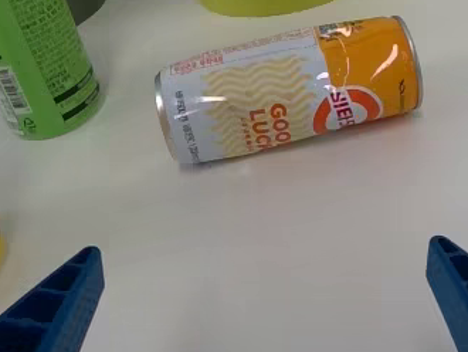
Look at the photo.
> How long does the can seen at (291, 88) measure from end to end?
13.1 centimeters.
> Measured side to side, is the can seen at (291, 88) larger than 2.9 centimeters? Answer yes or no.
Yes.
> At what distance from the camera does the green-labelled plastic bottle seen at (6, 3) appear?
30.2 centimeters.
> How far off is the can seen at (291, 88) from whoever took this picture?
27.5 centimeters.
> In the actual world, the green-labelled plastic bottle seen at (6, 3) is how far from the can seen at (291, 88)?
16.3 centimeters.
